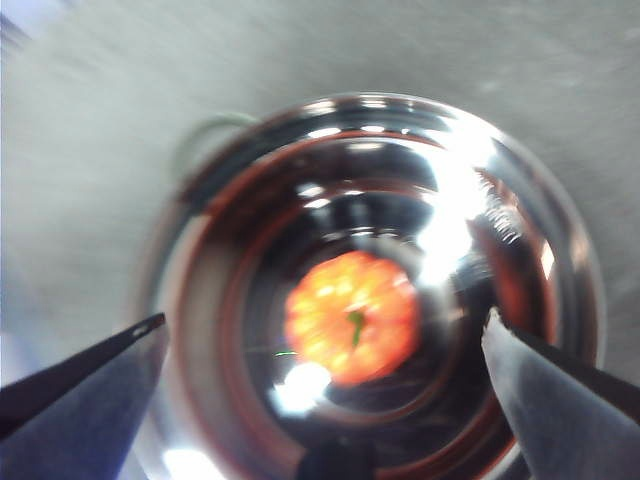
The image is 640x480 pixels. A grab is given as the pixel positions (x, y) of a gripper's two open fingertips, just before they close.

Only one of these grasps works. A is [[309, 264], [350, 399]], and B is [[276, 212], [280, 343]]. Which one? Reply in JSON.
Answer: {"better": "A", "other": "slips"}

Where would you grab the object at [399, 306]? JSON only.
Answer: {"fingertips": [[296, 363], [414, 275]]}

